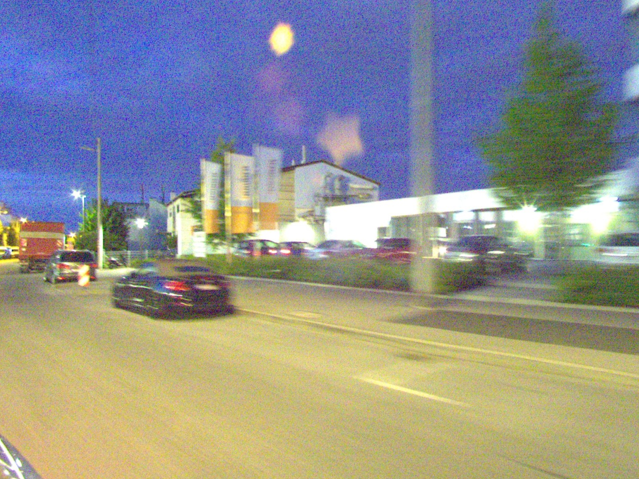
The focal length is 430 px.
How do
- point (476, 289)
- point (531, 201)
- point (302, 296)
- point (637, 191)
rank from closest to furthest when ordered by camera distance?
1. point (476, 289)
2. point (302, 296)
3. point (531, 201)
4. point (637, 191)

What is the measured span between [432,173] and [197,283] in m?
6.05

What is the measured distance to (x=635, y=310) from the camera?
8380mm

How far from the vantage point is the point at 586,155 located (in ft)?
45.4

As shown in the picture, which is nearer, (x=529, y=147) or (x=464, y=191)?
(x=529, y=147)

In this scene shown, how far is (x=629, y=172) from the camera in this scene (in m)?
16.8

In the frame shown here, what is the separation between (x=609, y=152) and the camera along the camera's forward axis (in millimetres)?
12340

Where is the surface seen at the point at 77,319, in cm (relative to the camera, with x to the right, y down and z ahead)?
(-562, 182, 1027)

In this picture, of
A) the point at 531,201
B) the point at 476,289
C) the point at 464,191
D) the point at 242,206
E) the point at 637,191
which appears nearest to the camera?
the point at 476,289

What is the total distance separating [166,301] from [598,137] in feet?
42.3

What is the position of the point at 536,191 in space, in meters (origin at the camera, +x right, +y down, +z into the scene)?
(7.07, -1.51, 13.49)

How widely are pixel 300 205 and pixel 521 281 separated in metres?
45.1

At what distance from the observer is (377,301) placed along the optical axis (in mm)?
11665

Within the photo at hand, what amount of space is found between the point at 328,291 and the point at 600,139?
31.9ft

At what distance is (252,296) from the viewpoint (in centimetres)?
1391

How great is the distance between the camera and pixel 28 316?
10.8 metres

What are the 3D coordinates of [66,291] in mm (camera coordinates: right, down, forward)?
(-10185, 2055, 17792)

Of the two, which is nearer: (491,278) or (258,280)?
(491,278)

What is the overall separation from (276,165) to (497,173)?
1162 cm

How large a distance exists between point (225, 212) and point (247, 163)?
5184mm

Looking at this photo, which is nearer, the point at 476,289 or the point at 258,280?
the point at 476,289

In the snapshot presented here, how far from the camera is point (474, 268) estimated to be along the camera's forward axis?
1299 cm

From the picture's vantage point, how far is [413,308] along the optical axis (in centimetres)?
1024
